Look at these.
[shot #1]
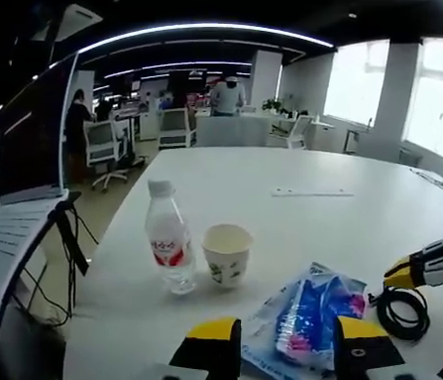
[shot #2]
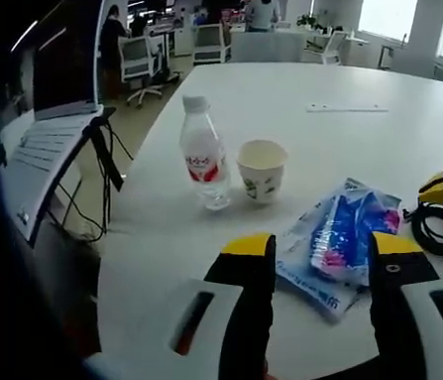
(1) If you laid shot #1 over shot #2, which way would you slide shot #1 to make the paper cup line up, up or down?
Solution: up
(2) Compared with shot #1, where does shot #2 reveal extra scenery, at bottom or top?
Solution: bottom
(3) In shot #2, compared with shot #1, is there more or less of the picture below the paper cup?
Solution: more
